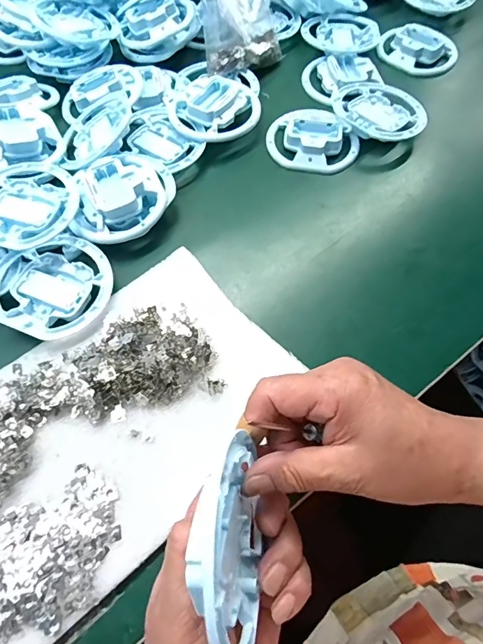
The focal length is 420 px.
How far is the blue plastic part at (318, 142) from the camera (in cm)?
46.4
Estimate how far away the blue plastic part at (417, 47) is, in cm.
54.6
